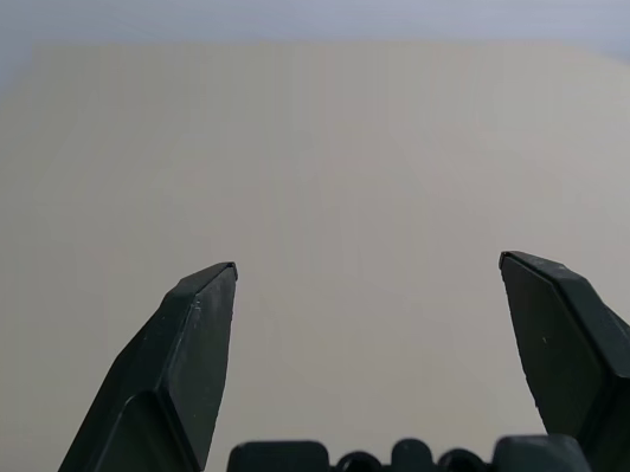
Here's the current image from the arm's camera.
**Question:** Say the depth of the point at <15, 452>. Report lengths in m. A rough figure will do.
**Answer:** 0.23 m

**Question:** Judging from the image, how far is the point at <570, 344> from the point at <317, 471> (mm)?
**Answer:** 55 mm

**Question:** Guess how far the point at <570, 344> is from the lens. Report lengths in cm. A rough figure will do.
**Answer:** 8 cm

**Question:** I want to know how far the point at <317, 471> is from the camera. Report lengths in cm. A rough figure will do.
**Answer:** 6 cm

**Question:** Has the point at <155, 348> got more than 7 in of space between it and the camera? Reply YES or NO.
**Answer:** NO

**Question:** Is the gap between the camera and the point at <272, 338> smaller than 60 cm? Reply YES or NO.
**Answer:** YES

